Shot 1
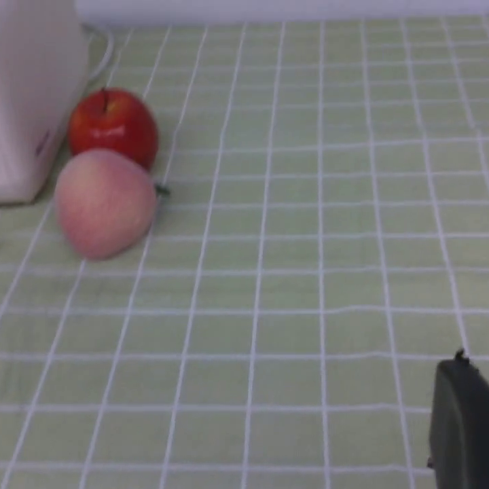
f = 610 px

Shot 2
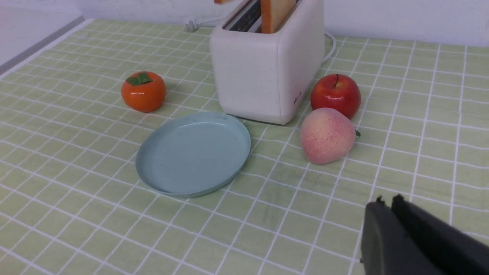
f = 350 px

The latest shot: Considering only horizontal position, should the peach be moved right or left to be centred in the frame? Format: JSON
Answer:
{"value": "left"}
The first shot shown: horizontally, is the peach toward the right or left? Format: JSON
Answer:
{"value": "left"}
